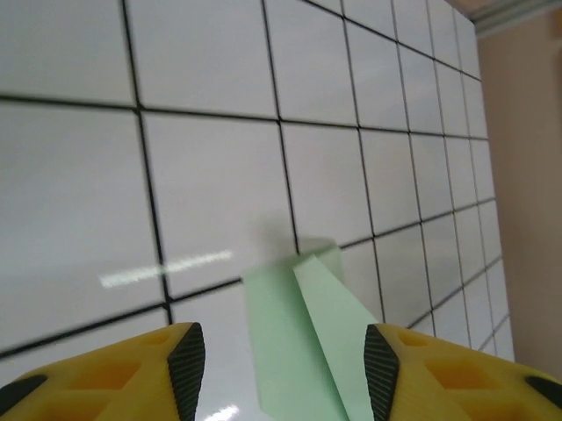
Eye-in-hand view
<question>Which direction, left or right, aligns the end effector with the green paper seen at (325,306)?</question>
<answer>right</answer>
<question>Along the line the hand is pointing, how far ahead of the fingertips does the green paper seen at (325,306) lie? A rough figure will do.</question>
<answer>126 mm</answer>
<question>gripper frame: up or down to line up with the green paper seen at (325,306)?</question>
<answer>down</answer>
